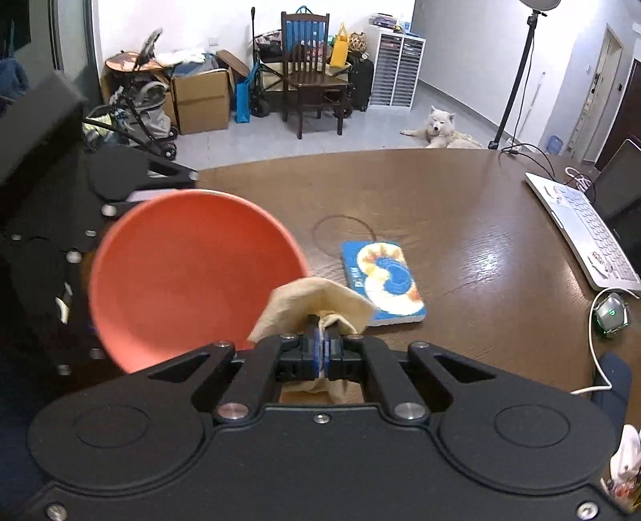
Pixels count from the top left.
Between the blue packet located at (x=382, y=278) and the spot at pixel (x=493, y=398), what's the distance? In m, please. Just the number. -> 0.25
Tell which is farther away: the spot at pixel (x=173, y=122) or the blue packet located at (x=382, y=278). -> spot at pixel (x=173, y=122)
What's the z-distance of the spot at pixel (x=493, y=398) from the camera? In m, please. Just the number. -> 0.05
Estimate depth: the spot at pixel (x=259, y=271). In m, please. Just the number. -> 0.21
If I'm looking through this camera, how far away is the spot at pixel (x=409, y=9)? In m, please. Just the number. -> 2.35
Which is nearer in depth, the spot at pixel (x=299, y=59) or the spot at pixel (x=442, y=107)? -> spot at pixel (x=299, y=59)
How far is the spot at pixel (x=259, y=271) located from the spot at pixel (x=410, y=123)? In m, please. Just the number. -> 3.00
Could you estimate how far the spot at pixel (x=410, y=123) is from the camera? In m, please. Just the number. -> 2.73
